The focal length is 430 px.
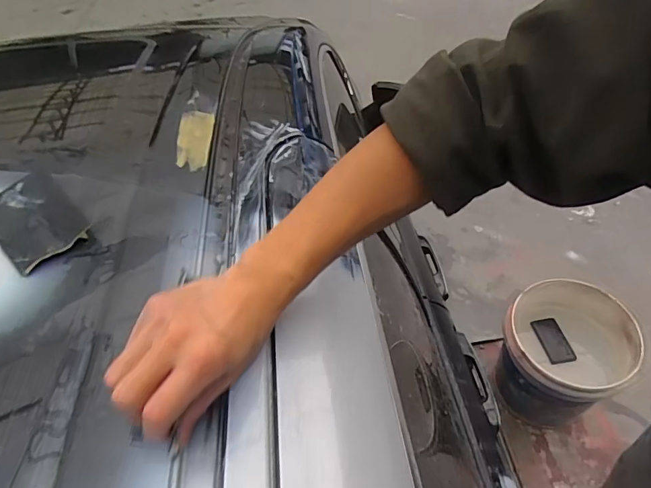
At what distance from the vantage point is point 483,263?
241.3 centimetres

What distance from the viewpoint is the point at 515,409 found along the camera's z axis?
4.099 feet

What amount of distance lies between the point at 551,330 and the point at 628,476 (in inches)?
21.08

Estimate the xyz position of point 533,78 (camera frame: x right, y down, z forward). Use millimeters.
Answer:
(129, -103, 259)

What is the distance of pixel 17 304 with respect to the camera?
1.292 feet

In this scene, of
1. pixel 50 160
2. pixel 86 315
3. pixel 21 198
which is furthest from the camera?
pixel 50 160

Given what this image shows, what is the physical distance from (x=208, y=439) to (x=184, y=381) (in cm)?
7.4

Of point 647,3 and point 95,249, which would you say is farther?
point 95,249

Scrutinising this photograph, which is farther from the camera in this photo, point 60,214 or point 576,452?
point 576,452

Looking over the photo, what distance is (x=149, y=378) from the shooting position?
27.9cm

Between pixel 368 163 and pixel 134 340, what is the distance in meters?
0.21

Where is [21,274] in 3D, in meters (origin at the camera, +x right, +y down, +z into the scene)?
(-0.279, 0.028, 0.415)

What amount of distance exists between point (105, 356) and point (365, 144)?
267mm

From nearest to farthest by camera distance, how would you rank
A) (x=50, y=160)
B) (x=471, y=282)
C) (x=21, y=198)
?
1. (x=21, y=198)
2. (x=50, y=160)
3. (x=471, y=282)

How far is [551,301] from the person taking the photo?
1.17 metres

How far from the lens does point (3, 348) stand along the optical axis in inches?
14.25

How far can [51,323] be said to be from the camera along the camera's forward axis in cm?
37.8

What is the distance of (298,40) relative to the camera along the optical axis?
120.0 cm

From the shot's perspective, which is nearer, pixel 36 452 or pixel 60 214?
pixel 36 452

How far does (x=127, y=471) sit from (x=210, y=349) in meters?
0.10

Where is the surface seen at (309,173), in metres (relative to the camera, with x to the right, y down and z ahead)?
(-0.019, -0.091, 0.550)

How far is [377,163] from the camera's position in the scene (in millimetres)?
322

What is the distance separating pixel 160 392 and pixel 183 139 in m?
0.38
